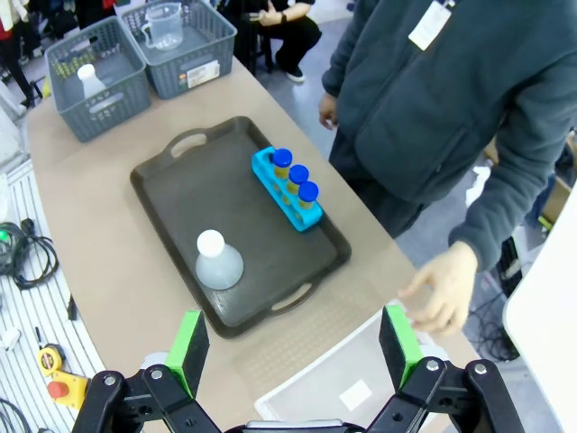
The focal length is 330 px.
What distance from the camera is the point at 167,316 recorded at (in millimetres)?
536

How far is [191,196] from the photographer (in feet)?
2.056

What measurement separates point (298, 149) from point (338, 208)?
161 millimetres

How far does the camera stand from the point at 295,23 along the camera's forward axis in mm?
1610

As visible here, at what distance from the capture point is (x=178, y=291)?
55.6 centimetres

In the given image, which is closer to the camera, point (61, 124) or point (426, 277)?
point (426, 277)

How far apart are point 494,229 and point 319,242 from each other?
0.319 metres

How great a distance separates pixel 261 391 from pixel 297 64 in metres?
1.917

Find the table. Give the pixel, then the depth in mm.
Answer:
(118, 248), 572 mm

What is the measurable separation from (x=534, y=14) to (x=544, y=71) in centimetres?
8.8

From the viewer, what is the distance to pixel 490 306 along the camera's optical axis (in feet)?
4.992

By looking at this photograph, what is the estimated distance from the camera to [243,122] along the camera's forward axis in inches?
27.18

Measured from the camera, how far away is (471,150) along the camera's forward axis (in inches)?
20.24

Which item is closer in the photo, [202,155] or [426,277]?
[426,277]

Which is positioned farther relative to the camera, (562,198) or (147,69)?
(562,198)

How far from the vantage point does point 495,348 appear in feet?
4.714

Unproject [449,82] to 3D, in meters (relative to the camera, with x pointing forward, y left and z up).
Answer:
(0.449, -0.257, 0.224)

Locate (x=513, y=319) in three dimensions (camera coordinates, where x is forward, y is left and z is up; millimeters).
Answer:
(606, -516, -224)
